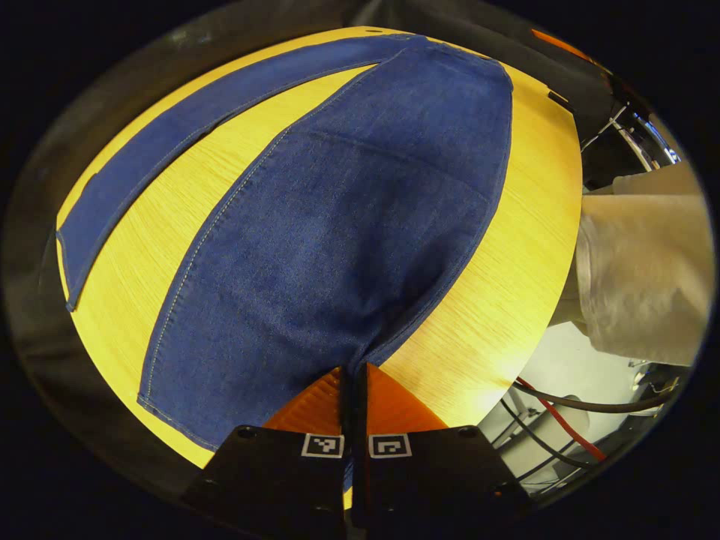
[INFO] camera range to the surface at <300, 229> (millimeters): 158
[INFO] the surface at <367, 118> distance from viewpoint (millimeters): 185
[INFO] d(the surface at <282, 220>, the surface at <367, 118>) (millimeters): 142
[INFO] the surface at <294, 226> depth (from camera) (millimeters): 158
